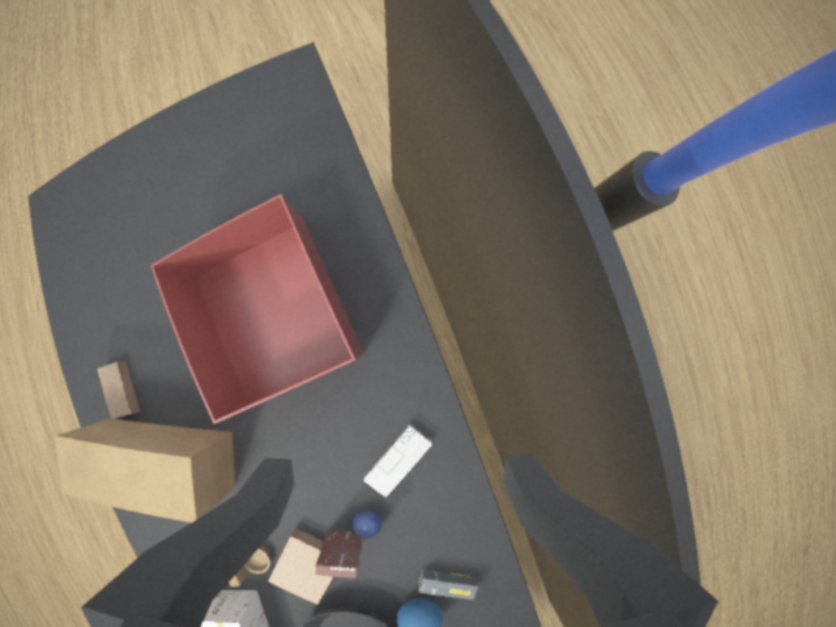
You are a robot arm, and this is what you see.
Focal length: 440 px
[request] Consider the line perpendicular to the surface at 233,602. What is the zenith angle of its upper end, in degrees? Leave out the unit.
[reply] 90
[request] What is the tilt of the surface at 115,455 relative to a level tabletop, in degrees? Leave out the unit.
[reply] 1
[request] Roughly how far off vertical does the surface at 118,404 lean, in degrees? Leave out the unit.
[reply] 90
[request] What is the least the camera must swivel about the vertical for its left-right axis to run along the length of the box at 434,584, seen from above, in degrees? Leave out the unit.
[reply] 13
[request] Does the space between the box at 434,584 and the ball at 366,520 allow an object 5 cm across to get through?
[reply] yep
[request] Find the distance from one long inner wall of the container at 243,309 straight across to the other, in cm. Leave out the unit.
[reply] 17
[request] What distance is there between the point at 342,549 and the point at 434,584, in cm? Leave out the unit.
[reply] 14
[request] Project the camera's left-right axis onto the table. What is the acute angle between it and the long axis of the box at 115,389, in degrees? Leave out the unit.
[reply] 73
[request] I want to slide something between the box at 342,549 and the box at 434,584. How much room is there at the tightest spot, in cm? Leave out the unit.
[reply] 10
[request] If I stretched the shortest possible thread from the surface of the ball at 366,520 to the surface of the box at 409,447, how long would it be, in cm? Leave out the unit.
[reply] 3
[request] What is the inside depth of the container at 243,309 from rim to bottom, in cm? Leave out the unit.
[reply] 12
